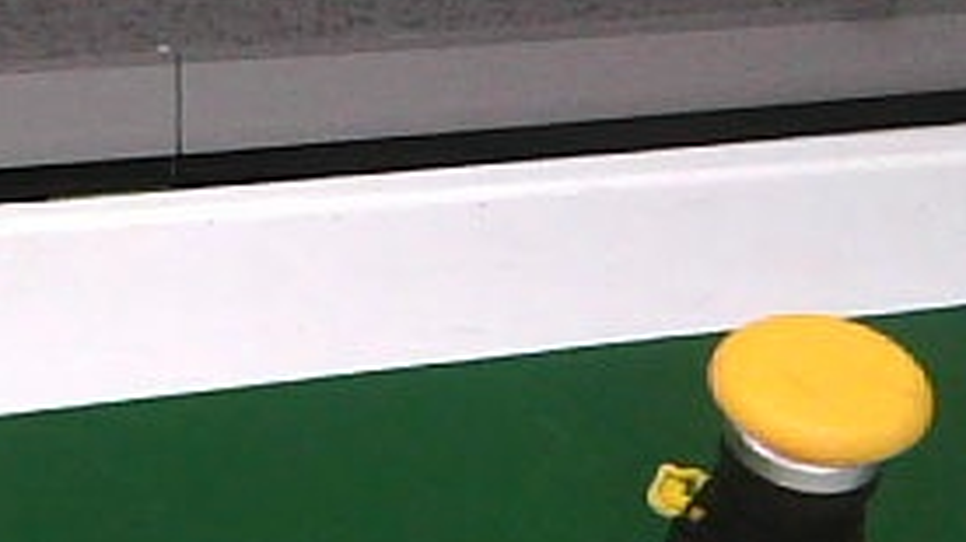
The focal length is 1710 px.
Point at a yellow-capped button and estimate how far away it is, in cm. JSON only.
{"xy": [820, 386], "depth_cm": 31.0}
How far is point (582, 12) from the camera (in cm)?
57.2
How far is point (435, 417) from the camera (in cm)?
41.1
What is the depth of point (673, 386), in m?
0.420
